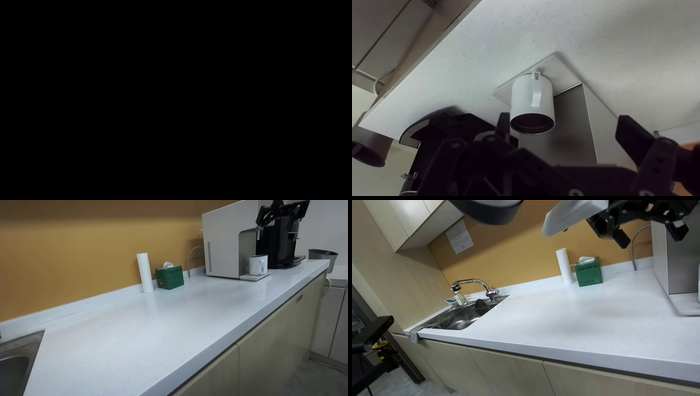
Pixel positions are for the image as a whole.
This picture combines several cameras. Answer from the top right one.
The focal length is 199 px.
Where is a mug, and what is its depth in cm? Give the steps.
Location: (524, 94)
Opposite edges: (510, 102), (553, 102)
Size in pixels = 553 - 510 = 43 px
Physical size ≈ 8.0 cm
Depth = focal length · physical size / size in pixels = 199 · 8.0 / 43 = 37.0 cm
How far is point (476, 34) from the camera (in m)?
0.36
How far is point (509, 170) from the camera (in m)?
0.09
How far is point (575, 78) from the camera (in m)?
0.41
